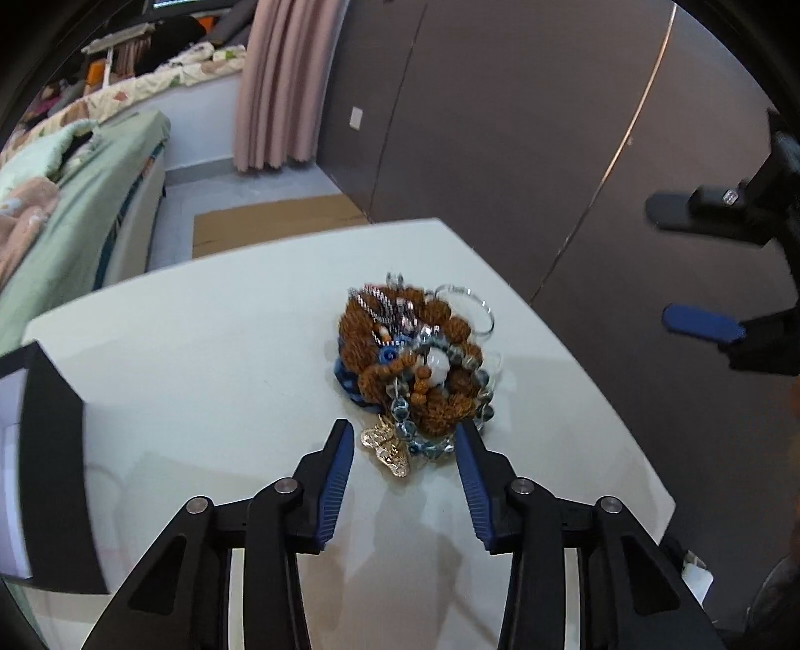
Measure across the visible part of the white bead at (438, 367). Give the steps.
True size ≈ 1.7 cm
Edge pixels: (438, 348), (438, 385)
Size in the image = 385 - 348 = 37 px
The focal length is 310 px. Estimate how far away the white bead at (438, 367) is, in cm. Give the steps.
Depth = focal length · true size / size in the image = 310 · 1.7 / 37 = 14.2 cm
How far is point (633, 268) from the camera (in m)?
0.41
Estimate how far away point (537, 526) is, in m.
0.06
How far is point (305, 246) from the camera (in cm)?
23.5
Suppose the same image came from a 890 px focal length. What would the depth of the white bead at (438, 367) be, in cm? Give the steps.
Depth = focal length · true size / size in the image = 890 · 1.7 / 37 = 40.9 cm
